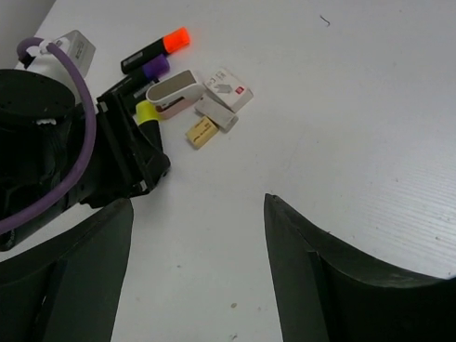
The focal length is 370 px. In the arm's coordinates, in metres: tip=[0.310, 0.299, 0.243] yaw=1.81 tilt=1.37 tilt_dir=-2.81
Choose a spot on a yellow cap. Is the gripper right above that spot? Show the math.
Yellow cap: at (146, 110)
Where the gripper would land: (302, 281)
Error right in the image ≈ -0.163 m
Error up in the image ≈ 0.211 m
Image right, in the arm's axes = (cos(yaw), sin(yaw)) = (cos(1.81), sin(1.81)) = (-0.237, 0.972)
Image up, in the arm's axes = (-sin(yaw), cos(yaw)) = (-0.972, -0.237)
Move = error right · image right + error up · image up = -0.163 · (-0.237, 0.972) + 0.211 · (-0.972, -0.237) = (-0.166, -0.208) m
Target = tip + move = (0.310, 0.299) + (-0.166, -0.208) = (0.144, 0.091) m
Length of the move = √((-0.166)² + (-0.208)²) = 0.266 m
Lined up (within 0.02 m)? 0.266 ≥ 0.02, so no
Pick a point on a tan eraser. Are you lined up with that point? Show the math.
Tan eraser: at (200, 135)
Where the gripper would land: (302, 281)
Error right in the image ≈ -0.092 m
Error up in the image ≈ 0.160 m
Image right, in the arm's axes = (cos(yaw), sin(yaw)) = (cos(1.81), sin(1.81)) = (-0.237, 0.972)
Image up, in the arm's axes = (-sin(yaw), cos(yaw)) = (-0.972, -0.237)
Move = error right · image right + error up · image up = -0.092 · (-0.237, 0.972) + 0.160 · (-0.972, -0.237) = (-0.134, -0.127) m
Target = tip + move = (0.310, 0.299) + (-0.134, -0.127) = (0.176, 0.172) m
Length of the move = √((-0.134)² + (-0.127)²) = 0.185 m
Lined up (within 0.02 m)? 0.185 ≥ 0.02, so no
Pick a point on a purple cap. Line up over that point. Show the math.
Purple cap: at (158, 66)
Where the gripper would land: (302, 281)
Error right in the image ≈ -0.148 m
Error up in the image ≈ 0.273 m
Image right, in the arm's axes = (cos(yaw), sin(yaw)) = (cos(1.81), sin(1.81)) = (-0.237, 0.972)
Image up, in the arm's axes = (-sin(yaw), cos(yaw)) = (-0.972, -0.237)
Move = error right · image right + error up · image up = -0.148 · (-0.237, 0.972) + 0.273 · (-0.972, -0.237) = (-0.230, -0.209) m
Target = tip + move = (0.310, 0.299) + (-0.230, -0.209) = (0.080, 0.090) m
Length of the move = √((-0.230)² + (-0.209)²) = 0.311 m
Lined up to begin with (within 0.02 m)? 0.311 ≥ 0.02, so no
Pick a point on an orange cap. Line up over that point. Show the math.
Orange cap: at (178, 38)
Where the gripper would land: (302, 281)
Error right in the image ≈ -0.118 m
Error up in the image ≈ 0.307 m
Image right, in the arm's axes = (cos(yaw), sin(yaw)) = (cos(1.81), sin(1.81)) = (-0.237, 0.972)
Image up, in the arm's axes = (-sin(yaw), cos(yaw)) = (-0.972, -0.237)
Move = error right · image right + error up · image up = -0.118 · (-0.237, 0.972) + 0.307 · (-0.972, -0.237) = (-0.270, -0.187) m
Target = tip + move = (0.310, 0.299) + (-0.270, -0.187) = (0.040, 0.112) m
Length of the move = √((-0.270)² + (-0.187)²) = 0.328 m
Lined up to begin with (within 0.02 m)? 0.328 ≥ 0.02, so no
